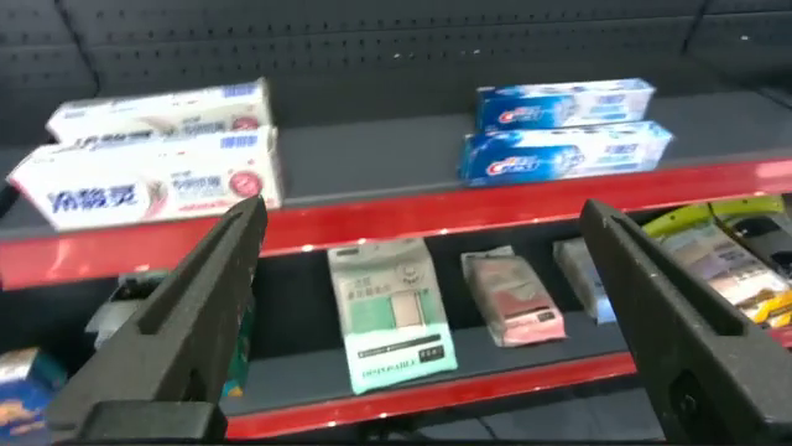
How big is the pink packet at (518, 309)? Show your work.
Physical size ≈ 19.6 cm
Opposite edges: (491, 250), (534, 342)
Apparent size = √((534 - 491)² + (342 - 250)²) = 102 px
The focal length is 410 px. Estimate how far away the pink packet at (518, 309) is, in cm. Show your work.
Distance = focal length · physical size / apparent size = 410 · 19.6 / 102 = 78.8 cm
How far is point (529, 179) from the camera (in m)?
0.383
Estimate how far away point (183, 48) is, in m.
0.533
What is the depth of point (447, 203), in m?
0.381
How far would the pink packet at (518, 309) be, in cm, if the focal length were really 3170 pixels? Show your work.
Distance = focal length · physical size / apparent size = 3170 · 19.6 / 102 = 609.1 cm
